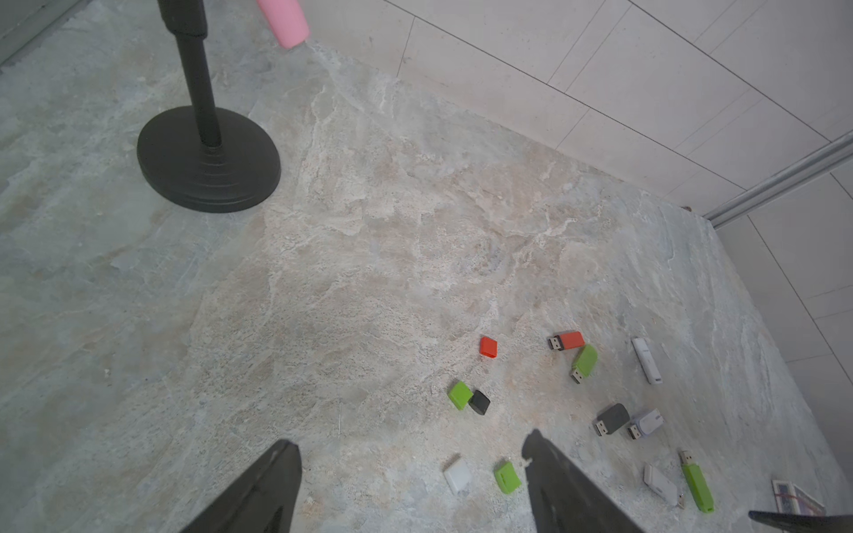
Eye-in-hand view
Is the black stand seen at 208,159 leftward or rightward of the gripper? Left.
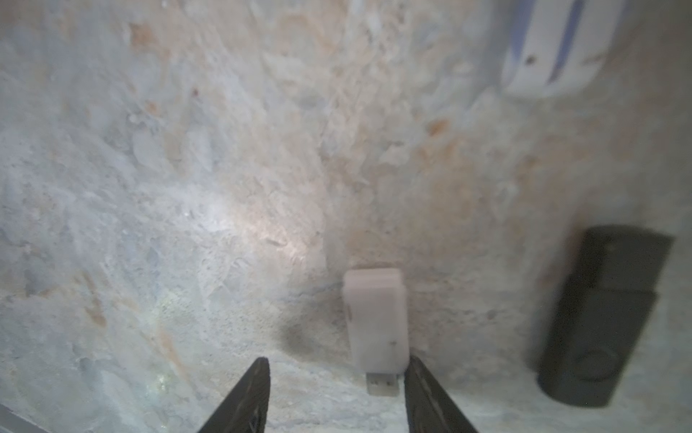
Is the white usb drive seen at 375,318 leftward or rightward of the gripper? Right.
